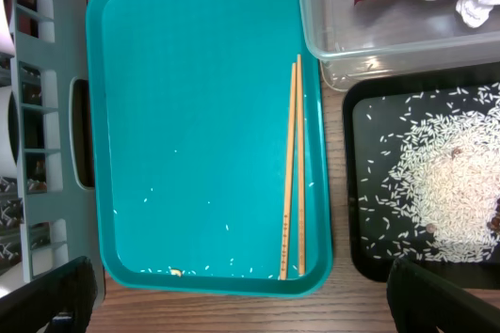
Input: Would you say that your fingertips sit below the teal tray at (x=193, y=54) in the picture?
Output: Yes
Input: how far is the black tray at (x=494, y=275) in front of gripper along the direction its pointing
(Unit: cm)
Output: Around 13.6 cm
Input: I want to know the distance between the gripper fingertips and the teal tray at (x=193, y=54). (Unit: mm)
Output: Around 334 mm
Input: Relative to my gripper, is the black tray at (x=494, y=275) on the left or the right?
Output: Right
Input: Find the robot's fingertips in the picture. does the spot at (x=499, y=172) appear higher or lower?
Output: Higher
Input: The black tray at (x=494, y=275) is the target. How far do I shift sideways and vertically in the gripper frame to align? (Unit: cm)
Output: Right by 22.8 cm, down by 13.4 cm
